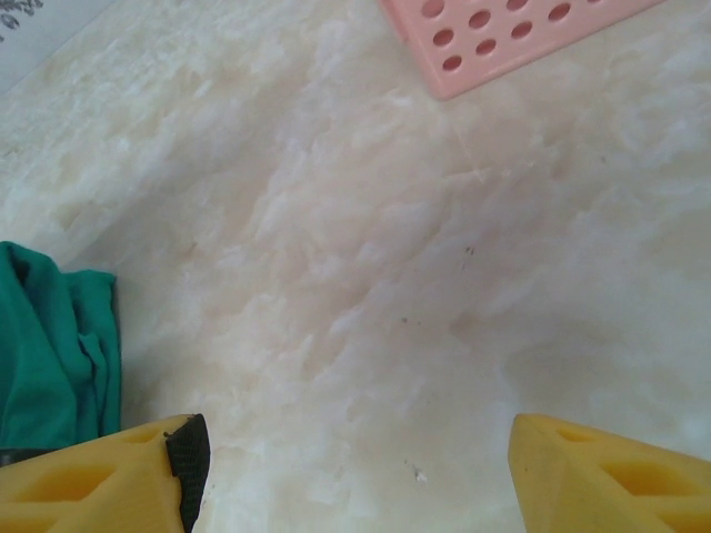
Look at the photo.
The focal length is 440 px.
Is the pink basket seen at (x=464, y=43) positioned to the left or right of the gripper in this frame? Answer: Right.
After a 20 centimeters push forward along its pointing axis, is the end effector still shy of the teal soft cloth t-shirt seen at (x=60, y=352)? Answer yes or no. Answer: No.
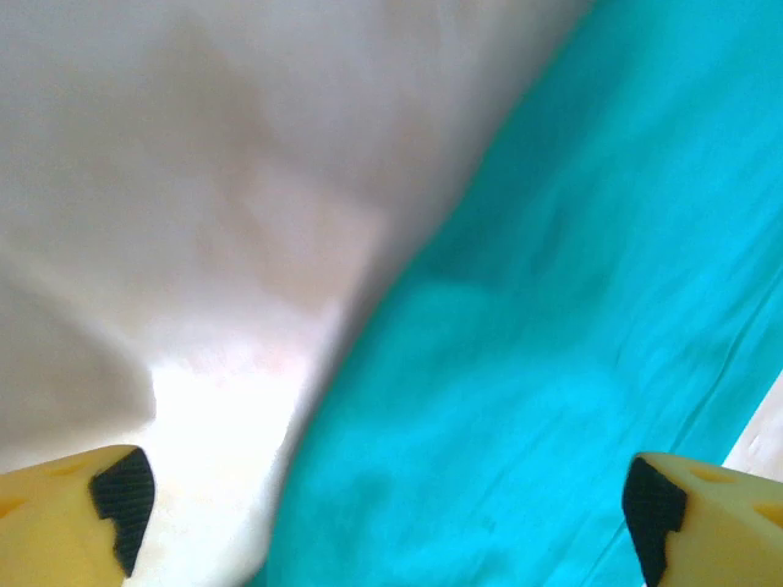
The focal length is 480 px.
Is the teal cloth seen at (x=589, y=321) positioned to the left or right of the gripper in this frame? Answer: Right.
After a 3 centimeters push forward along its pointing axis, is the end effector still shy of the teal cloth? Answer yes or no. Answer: Yes.
